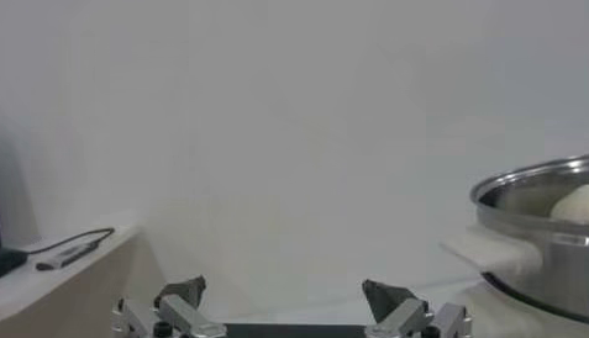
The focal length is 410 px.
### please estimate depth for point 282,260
roughly 29 inches

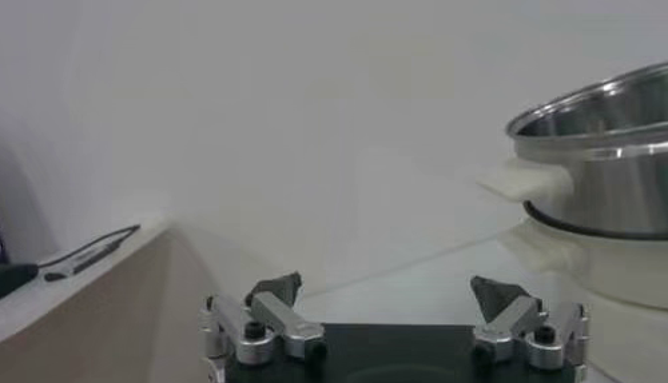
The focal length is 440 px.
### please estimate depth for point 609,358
roughly 14 inches

